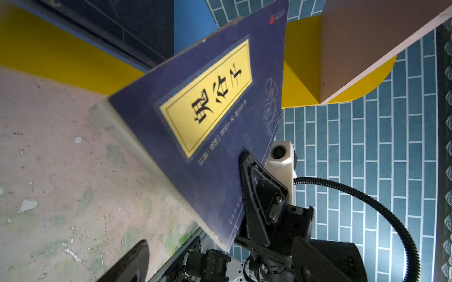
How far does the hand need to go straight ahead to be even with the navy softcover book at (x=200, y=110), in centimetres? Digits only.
2.8
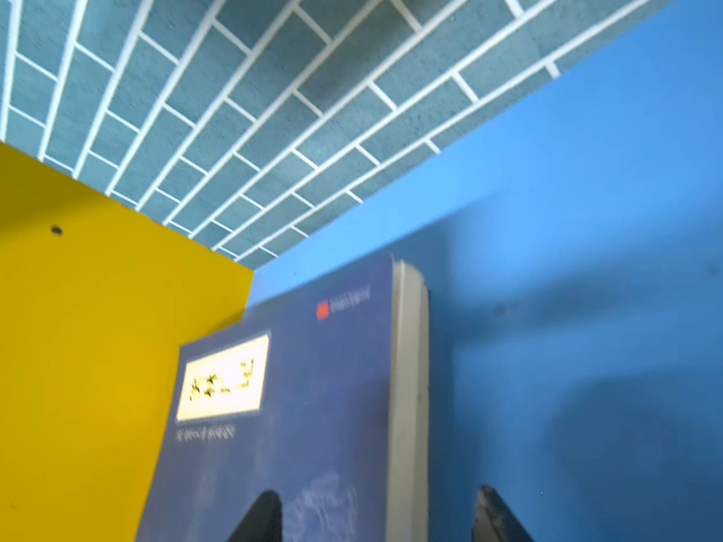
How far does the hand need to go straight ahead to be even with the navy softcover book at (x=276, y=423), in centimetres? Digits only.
5.9
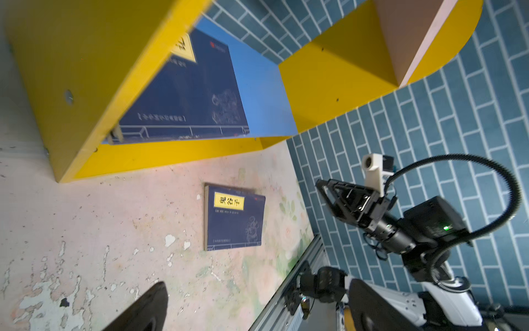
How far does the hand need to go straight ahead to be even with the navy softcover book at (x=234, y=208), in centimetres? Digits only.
31.6
